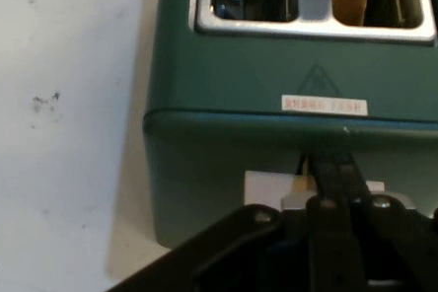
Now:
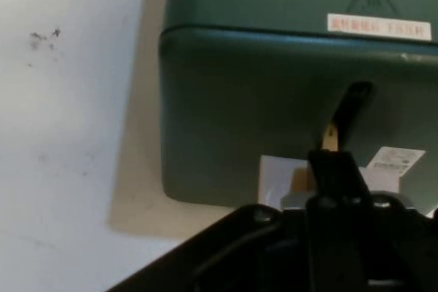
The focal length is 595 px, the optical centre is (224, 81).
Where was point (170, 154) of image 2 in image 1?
[158, 210]
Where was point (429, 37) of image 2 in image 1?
[365, 113]
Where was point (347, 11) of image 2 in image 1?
[298, 92]
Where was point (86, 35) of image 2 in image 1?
[83, 97]
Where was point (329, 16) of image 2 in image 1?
[283, 97]
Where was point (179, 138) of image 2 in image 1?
[165, 197]
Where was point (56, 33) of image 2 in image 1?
[56, 96]
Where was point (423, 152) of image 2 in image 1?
hidden
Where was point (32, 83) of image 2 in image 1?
[34, 144]
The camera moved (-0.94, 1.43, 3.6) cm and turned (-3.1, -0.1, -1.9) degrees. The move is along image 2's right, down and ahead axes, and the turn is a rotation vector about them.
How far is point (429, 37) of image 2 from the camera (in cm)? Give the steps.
Match in image 1: (365, 113)
Lens distortion: small
Corrected for the turn = (365, 113) rotated by (3.1, 0.1, 1.9) degrees = (365, 85)
Disparity in x = 365 − 429 = -64 px
Pixels from centre = 365 − 224 = 141 px
Depth = (focal length × move right − pixels from centre × move ahead) / disparity = (595 × (-0.94) − 141 × 3.6) / (-64) = (-559.3 − 507.6) / (-64) = -1066.9 / (-64) = 16.7 cm
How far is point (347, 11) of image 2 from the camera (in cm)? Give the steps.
Match in image 1: (298, 92)
Lens distortion: small
Corrected for the turn = (298, 92) rotated by (3.1, 0.1, 1.9) degrees = (299, 62)
Disparity in y = 62 − 11 = 51 px
Pixels from centre = 62 − 81 = -19 px
Depth = (focal length × move down − pixels from centre × move ahead) / disparity = (595 × 1.43 − (-19) × 3.6) / 51 = (850.85 − (-68.4)) / 51 = 919.25 / 51 = 18.0 cm
